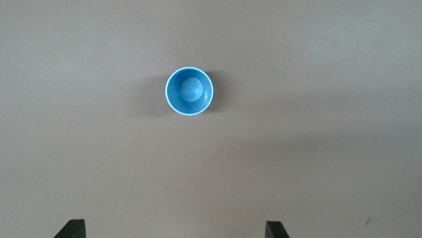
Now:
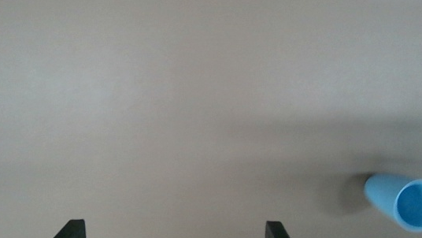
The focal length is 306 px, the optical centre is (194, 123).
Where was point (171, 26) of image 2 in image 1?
out of view
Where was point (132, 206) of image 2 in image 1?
[195, 149]
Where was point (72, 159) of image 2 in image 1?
[136, 110]
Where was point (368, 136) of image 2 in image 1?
[414, 66]
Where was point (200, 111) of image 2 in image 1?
[252, 55]
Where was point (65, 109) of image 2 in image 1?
[126, 64]
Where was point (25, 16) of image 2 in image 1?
out of view
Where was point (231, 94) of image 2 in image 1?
[281, 36]
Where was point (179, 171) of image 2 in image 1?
[237, 113]
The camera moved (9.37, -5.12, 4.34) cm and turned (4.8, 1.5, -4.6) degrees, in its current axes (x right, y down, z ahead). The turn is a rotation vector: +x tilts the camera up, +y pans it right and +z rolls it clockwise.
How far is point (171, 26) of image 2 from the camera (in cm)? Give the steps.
Match in image 1: out of view, so can't triangulate
Depth by eye ≈ 54.1 cm
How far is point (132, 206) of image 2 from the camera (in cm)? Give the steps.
Match in image 1: (195, 149)
Lens distortion: small
Corrected for the turn = (195, 149) rotated by (-4.8, -1.5, 4.6) degrees = (184, 175)
Parallax in x = 184 − 132 = 52 px
Pixels from centre = 184 − 194 = -10 px
Depth = (focal length × move right − pixels from centre × move ahead) ÷ parallax = (306 × 9.37 − (-10) × 4.34) ÷ 52 = (2867.22 − (-43.4)) ÷ 52 = 2910.62 ÷ 52 = 56.0 cm
